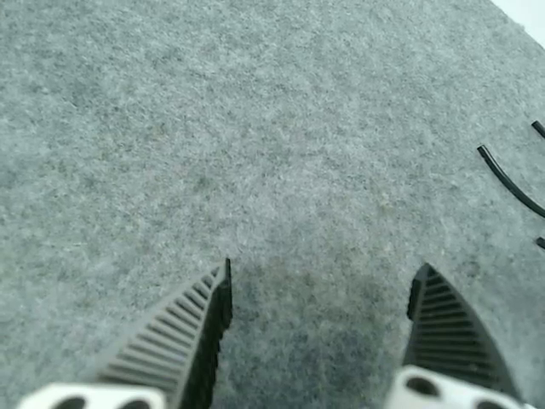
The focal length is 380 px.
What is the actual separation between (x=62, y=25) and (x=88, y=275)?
0.393ft

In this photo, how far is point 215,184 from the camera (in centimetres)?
18.1

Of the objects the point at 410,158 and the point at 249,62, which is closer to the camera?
the point at 249,62

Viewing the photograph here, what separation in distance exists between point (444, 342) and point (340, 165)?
0.445 ft

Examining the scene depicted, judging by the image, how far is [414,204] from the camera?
0.731 ft

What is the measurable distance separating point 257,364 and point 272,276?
0.04 m

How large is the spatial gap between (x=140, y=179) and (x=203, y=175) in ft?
0.09

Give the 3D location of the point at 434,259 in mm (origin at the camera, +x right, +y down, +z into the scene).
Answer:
(91, 30, 214)

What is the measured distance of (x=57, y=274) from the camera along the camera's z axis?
0.14m

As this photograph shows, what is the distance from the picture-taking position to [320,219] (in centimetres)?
19.5

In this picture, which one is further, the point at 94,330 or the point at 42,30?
the point at 42,30

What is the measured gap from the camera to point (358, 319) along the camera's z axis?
0.18 m

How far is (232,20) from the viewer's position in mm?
223

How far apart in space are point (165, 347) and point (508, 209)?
24.7cm

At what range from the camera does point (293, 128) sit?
21.0 centimetres

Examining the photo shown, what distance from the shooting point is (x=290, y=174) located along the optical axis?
0.20 meters

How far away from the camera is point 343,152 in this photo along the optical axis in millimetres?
217

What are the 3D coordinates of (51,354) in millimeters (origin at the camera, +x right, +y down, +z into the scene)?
(-76, 52, 134)

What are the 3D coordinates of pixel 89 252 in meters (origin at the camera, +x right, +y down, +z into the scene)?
(-0.070, 0.018, 0.150)

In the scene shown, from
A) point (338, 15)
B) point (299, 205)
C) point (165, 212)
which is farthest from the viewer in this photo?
point (338, 15)

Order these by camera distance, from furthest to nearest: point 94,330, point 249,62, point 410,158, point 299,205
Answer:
1. point 410,158
2. point 249,62
3. point 299,205
4. point 94,330

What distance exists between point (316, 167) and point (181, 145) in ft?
0.23
